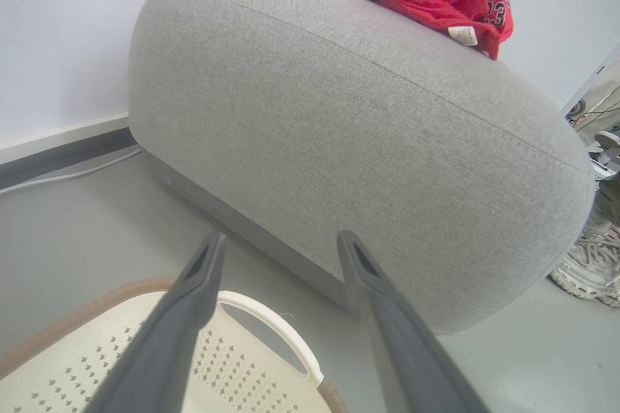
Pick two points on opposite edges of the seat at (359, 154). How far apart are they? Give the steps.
Real size ≈ 52.2 cm
Opposite edges: (130, 48), (565, 250)
Apparent size = sqrt((565 - 130)^2 + (250 - 48)^2) = 480 px
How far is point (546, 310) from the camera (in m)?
0.61
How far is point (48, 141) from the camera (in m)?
0.44
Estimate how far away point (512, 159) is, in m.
0.22
